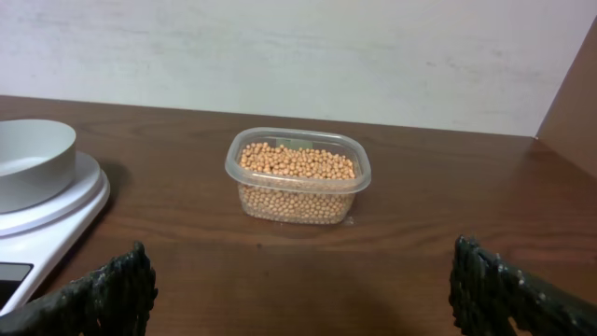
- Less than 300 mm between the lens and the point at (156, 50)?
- No.
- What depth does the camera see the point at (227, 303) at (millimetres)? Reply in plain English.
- Around 263 mm.
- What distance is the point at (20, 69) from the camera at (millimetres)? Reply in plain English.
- Roughly 556 mm.
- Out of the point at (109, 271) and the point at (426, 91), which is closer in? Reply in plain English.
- That would be the point at (109, 271).
